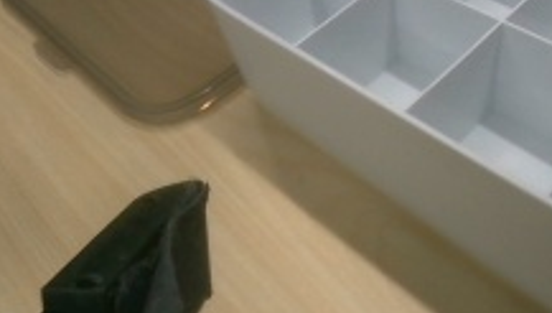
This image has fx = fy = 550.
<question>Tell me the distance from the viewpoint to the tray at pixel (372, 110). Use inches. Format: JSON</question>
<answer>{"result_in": 7.4}</answer>
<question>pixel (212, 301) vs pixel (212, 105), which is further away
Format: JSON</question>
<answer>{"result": "pixel (212, 105)"}</answer>
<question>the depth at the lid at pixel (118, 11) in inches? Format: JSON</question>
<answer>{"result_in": 15.1}</answer>
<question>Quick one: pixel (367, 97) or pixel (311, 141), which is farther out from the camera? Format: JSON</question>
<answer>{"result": "pixel (311, 141)"}</answer>
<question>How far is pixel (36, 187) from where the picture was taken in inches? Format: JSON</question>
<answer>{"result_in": 11.9}</answer>
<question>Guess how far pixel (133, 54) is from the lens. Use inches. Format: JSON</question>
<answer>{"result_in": 13.8}</answer>
